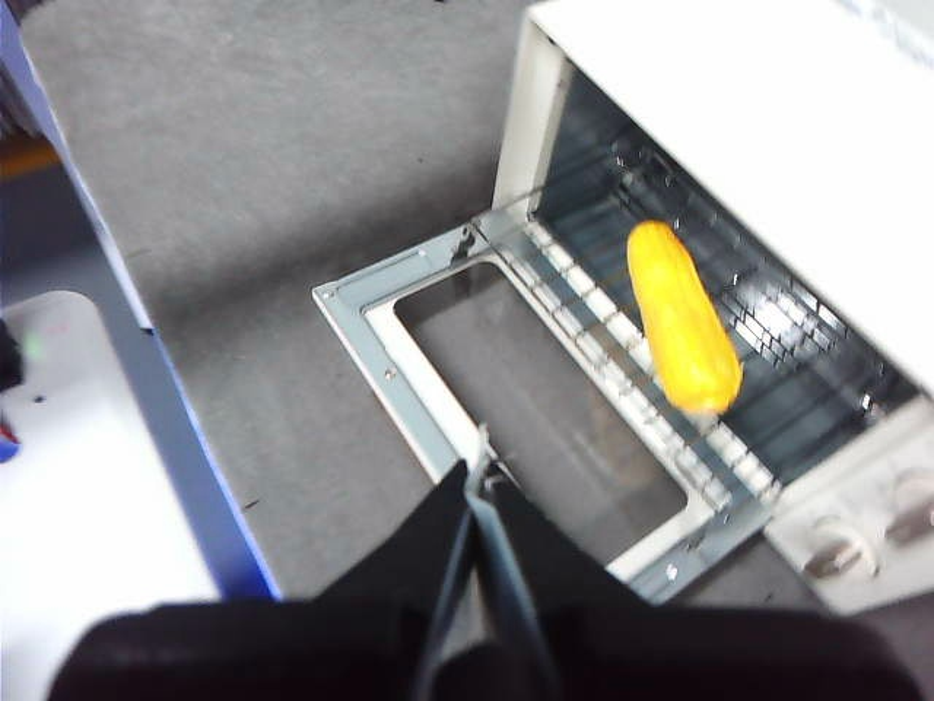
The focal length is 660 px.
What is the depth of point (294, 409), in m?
0.451
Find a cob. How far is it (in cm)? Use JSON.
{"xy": [682, 313], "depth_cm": 37.9}
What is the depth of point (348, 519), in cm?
41.8
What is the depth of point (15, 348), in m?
0.437
